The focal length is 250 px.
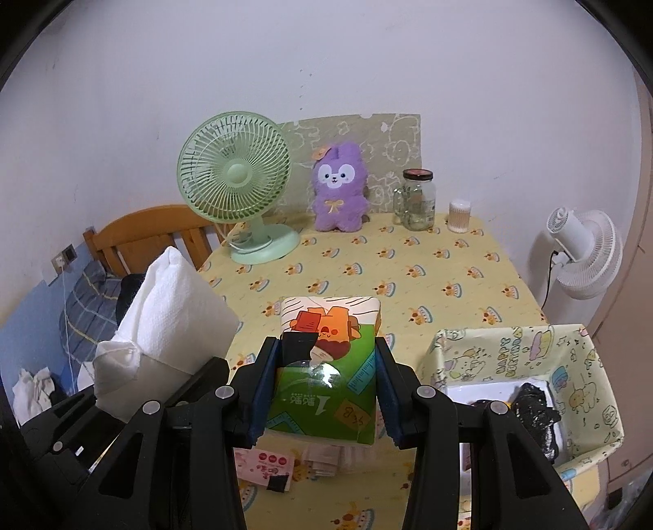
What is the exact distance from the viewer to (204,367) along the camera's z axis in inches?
4.23

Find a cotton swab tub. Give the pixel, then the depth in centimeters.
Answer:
(458, 215), 52.0 centimeters

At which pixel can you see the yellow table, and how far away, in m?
[449,277], 0.412 m

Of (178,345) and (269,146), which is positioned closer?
(178,345)

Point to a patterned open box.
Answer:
(571,354)

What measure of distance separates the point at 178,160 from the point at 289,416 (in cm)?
43.3

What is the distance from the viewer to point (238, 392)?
0.078 metres

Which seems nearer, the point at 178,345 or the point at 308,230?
the point at 178,345

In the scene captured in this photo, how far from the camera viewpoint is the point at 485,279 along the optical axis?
1.288 feet

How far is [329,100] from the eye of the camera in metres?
0.509

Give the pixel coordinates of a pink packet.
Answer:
[265, 465]

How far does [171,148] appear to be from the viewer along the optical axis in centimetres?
61.0

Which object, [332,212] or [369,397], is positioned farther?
[332,212]

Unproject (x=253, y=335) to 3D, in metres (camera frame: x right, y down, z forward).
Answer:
(-0.107, 0.083, 0.365)

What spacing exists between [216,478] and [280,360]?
0.069 meters

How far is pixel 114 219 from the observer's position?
2.602ft

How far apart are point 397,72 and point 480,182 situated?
1.220 ft

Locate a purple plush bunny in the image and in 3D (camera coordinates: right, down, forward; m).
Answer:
[338, 191], at (0.032, -0.206, 0.555)

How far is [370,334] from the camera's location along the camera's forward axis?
109 millimetres

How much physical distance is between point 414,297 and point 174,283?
35.6 centimetres

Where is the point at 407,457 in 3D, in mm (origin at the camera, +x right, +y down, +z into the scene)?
(84, 177, 196)

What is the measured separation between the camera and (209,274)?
52.3cm

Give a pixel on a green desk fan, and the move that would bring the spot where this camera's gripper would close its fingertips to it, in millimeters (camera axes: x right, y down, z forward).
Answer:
[236,183], offset (-151, -203, 260)
